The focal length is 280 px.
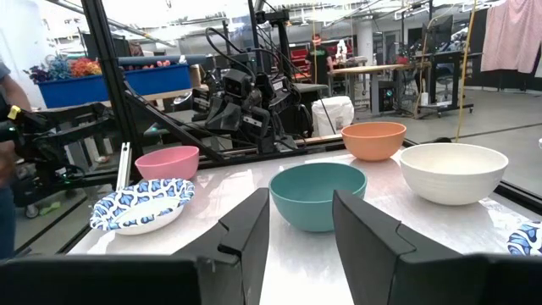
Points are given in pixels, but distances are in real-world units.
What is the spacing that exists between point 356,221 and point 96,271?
2.57 inches

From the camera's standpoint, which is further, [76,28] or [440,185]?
[76,28]

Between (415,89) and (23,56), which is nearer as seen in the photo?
(23,56)

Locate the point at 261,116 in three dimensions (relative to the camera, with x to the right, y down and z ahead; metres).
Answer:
(-0.030, -0.087, 0.643)

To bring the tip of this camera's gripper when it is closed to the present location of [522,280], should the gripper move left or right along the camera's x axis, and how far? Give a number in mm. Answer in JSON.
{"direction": "right", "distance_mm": 21}

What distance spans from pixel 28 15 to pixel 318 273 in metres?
4.10

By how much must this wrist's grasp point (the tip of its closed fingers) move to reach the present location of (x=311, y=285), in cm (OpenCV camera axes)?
(3.3, 13.5, 21.0)

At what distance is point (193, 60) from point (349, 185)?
260.2 centimetres

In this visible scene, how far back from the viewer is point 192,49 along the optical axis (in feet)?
13.22

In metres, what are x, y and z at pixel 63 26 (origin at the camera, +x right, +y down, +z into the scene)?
(-2.611, -1.579, 3.365)

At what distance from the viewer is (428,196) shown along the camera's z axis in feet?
1.50

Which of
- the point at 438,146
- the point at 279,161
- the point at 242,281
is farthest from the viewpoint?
the point at 279,161

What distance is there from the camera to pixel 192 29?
394.3cm

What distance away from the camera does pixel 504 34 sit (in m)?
3.85

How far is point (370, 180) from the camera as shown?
56.8 centimetres

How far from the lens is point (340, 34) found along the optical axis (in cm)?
442.1

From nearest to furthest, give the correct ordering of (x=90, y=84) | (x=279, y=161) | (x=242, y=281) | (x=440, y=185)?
1. (x=242, y=281)
2. (x=440, y=185)
3. (x=279, y=161)
4. (x=90, y=84)

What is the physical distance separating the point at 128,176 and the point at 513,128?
4040mm

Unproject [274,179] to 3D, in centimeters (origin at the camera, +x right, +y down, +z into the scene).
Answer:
(0.2, 4.3, 46.6)

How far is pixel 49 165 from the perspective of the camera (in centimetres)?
78.3

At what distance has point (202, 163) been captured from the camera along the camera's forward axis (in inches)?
31.18

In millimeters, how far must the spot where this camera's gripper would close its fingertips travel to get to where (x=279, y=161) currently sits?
649

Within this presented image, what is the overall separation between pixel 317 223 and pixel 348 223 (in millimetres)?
334

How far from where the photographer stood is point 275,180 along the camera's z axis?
0.47m

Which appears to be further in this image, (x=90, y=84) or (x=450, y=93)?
(x=450, y=93)

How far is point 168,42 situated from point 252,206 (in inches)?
175.13

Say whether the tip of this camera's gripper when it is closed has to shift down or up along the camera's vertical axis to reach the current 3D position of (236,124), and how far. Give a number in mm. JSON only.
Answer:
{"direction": "up", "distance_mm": 83}
